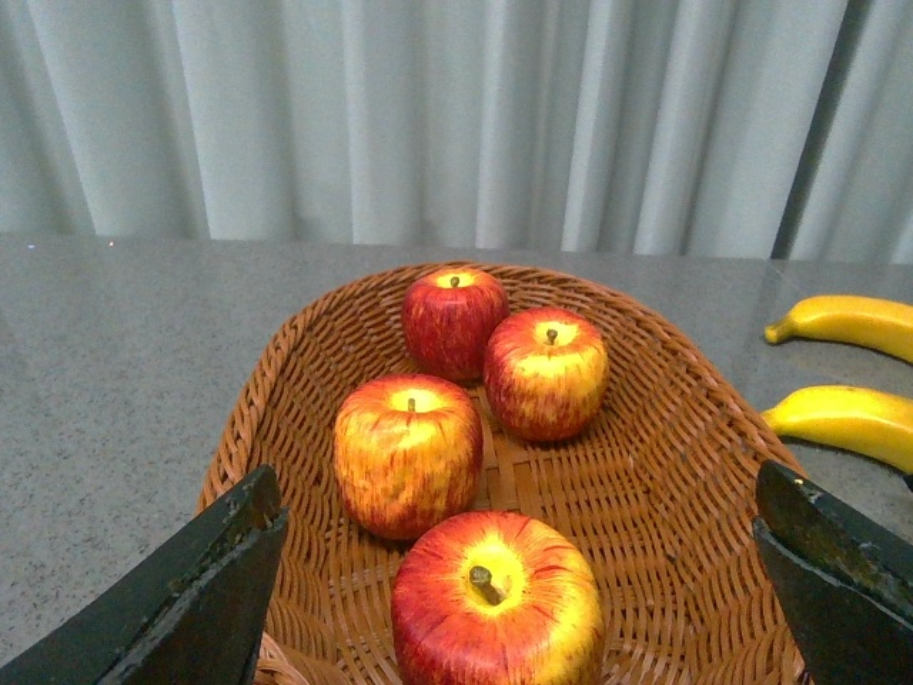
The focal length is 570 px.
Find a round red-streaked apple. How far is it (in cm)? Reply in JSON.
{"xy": [495, 595], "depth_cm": 17.1}
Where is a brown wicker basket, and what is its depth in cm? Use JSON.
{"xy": [651, 491], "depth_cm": 29.5}
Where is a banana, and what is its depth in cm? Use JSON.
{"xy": [870, 321], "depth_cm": 45.4}
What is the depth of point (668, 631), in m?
0.228
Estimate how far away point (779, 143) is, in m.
0.592
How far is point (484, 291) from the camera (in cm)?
35.0
